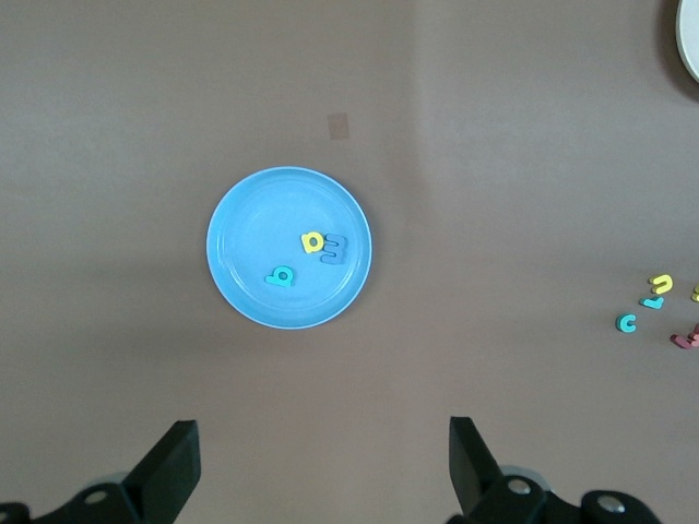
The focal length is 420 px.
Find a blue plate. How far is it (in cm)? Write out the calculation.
Pixel: (289, 235)
Edge pixels: (206, 248), (371, 248)
Size in the image = 371 − 206 = 165 px
Actual size ≈ 19.9 cm
Distance from the camera = focal length × actual size / size in the image = 420 × 19.9 / 165 = 50.7 cm
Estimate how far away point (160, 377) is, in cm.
55.7
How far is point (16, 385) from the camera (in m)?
0.551
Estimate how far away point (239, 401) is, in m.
0.567
